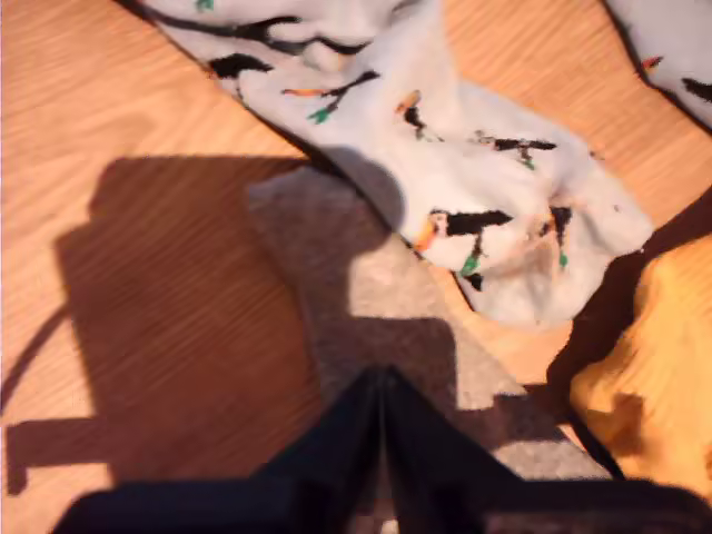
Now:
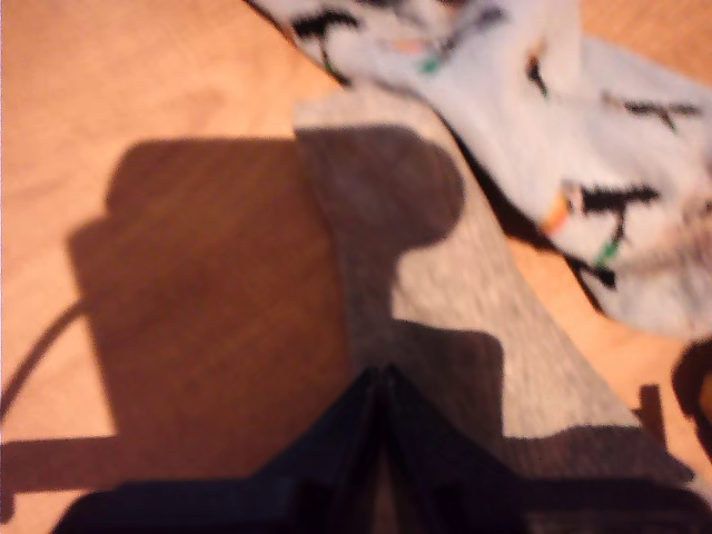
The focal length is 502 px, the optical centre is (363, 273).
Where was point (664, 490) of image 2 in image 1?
on the gripper
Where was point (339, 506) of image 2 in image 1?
on the gripper
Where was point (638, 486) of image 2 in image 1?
on the gripper
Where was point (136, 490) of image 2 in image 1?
on the gripper
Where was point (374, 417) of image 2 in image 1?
on the gripper
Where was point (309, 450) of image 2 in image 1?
on the gripper
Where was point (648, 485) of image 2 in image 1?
on the gripper
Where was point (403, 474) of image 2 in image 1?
on the gripper
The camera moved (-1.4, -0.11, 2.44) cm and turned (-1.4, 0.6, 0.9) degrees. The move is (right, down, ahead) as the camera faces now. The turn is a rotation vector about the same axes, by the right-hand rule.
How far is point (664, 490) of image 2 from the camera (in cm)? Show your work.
Same point in image 1: it moves with the camera, so can't triangulate
Depth ≈ 5.5 cm
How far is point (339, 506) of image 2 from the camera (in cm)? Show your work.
Same point in image 1: it moves with the camera, so can't triangulate
Depth ≈ 7.9 cm
